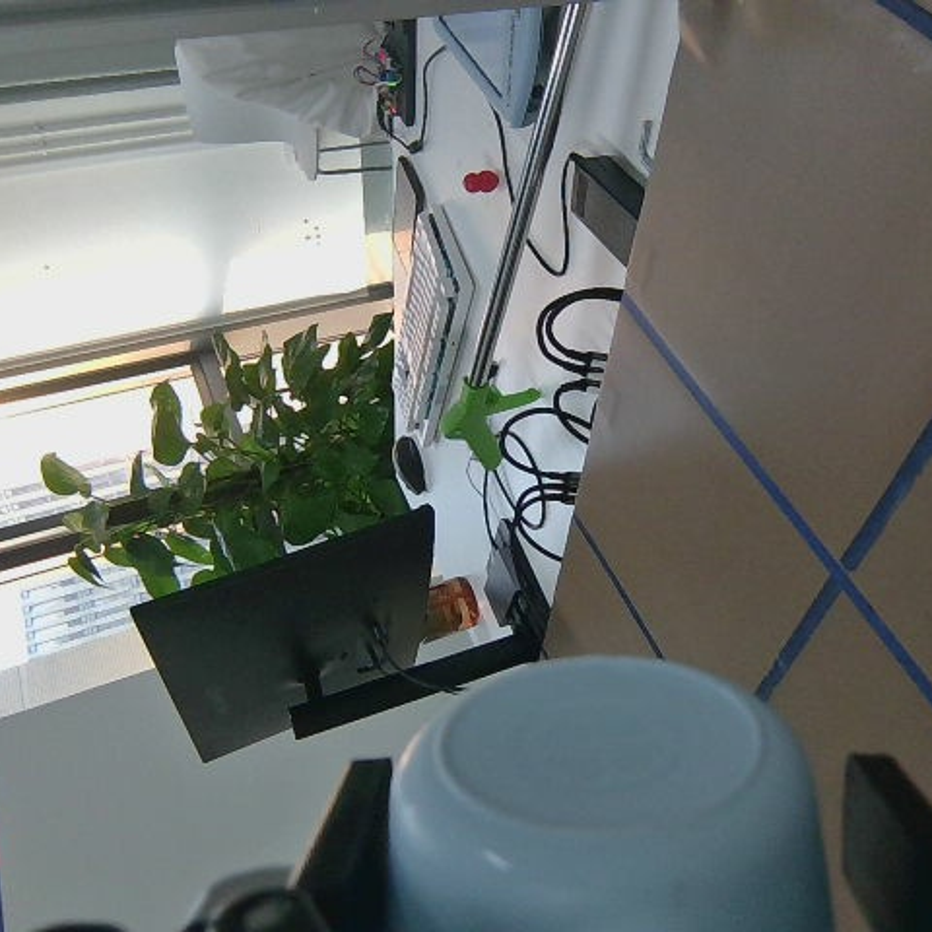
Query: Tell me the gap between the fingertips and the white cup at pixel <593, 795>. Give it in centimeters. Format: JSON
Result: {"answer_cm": 3.9}
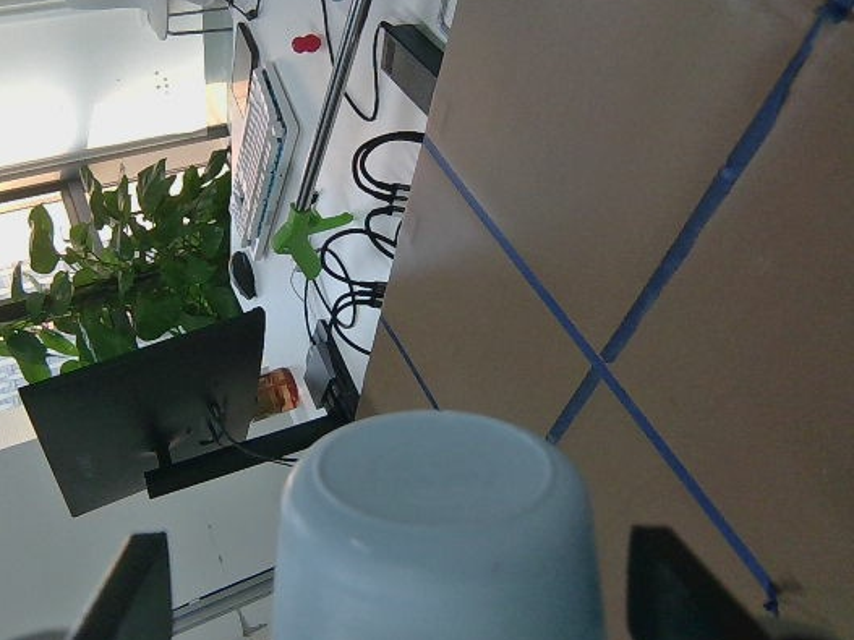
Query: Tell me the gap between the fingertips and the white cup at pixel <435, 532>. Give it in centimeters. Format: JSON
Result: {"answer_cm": 4.5}
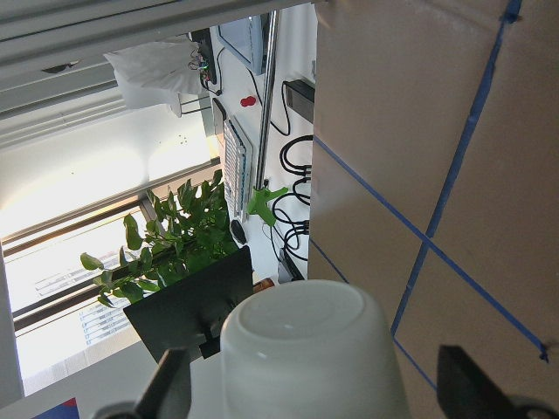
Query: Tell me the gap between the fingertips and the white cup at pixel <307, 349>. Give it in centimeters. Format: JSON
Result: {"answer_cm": 3.4}
